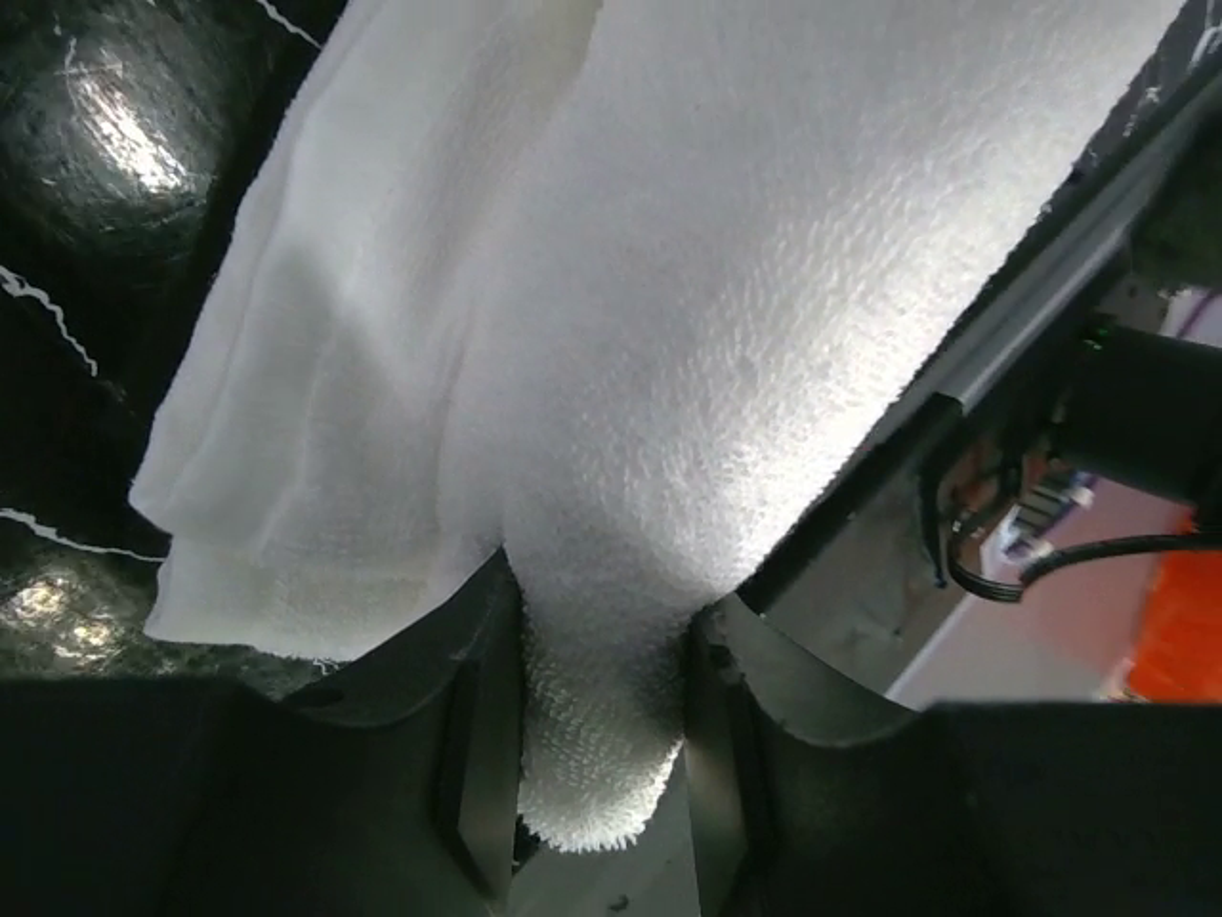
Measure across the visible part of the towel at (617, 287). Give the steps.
Physical span ≈ 9.5 cm
Edge pixels: (305, 82), (856, 444)
Span in the image = sqrt((856 - 305)^2 + (444 - 82)^2) = 659 px
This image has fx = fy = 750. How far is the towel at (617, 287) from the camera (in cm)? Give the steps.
Depth = focal length * physical span / span in the image = 750 * 9.5 / 659 = 10.8 cm
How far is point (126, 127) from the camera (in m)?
0.099
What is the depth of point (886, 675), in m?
0.336
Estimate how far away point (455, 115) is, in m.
0.120
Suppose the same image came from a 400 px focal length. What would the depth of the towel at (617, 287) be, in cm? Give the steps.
Depth = focal length * physical span / span in the image = 400 * 9.5 / 659 = 5.8 cm
